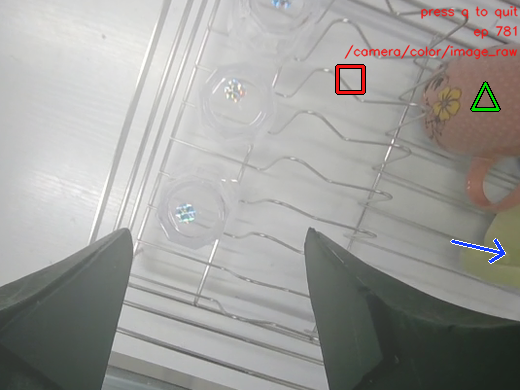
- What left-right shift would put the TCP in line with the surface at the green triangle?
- Right by 16.6 centimeters.
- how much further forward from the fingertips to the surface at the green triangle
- 12.0 centimeters.
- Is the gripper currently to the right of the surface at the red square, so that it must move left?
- No.
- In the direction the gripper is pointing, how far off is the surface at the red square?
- 20.4 centimeters.
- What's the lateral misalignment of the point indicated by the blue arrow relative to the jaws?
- Right by 22.0 centimeters.
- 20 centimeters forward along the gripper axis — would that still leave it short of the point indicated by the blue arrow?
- No.
